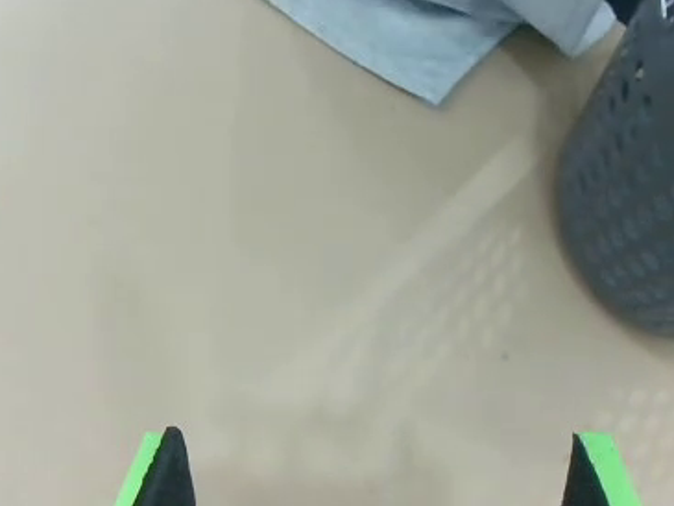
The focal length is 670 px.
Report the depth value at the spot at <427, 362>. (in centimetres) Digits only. 42.8
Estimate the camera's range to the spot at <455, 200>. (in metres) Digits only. 0.459
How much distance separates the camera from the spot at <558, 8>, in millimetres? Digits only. 426
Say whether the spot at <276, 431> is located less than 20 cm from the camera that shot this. No.
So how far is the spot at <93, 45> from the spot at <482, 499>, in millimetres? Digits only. 427
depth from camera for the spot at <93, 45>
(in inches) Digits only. 18.5
